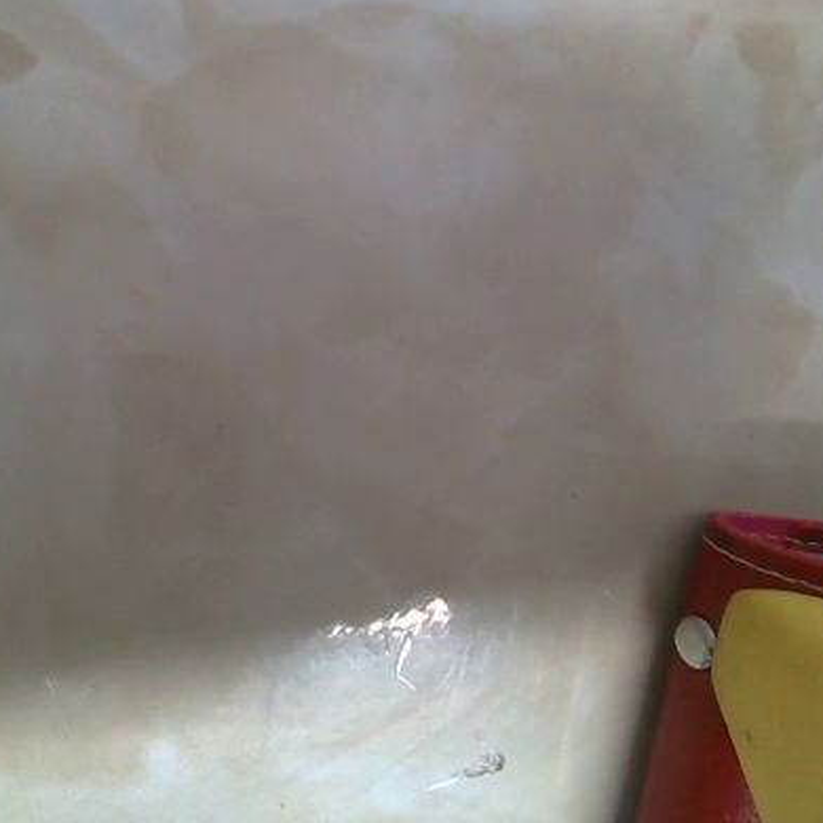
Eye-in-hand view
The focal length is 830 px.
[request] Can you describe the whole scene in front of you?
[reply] I see a mostly bare, glossy surface with mottled beige and grey patches, partly in shadow, with a bright reflection and some scratches or marks in the lower part. At the lower right there is a red item with pale stitching and a round, light-coloured stud, with a smooth yellow object in front of it, both cut off by the edge of the view.
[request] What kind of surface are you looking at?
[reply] A glossy, mottled beige-grey surface
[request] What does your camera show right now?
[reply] It shows a shiny, mottled, mostly empty surface with a red stitched item and a smooth yellow object partly visible in the lower right corner.
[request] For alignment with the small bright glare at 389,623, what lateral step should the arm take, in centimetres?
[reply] 1.0 to the right
